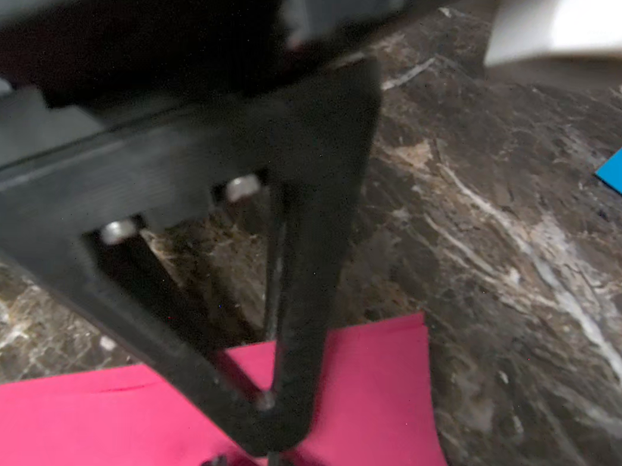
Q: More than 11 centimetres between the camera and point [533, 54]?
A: No
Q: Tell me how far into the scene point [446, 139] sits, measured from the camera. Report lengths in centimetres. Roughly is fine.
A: Around 18 centimetres
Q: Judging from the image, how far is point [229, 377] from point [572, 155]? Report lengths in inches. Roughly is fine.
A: Around 7 inches
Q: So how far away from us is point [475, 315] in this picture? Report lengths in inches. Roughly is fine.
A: Around 5 inches
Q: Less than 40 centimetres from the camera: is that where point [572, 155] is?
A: Yes
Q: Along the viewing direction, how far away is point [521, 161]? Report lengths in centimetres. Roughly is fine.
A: Around 18 centimetres
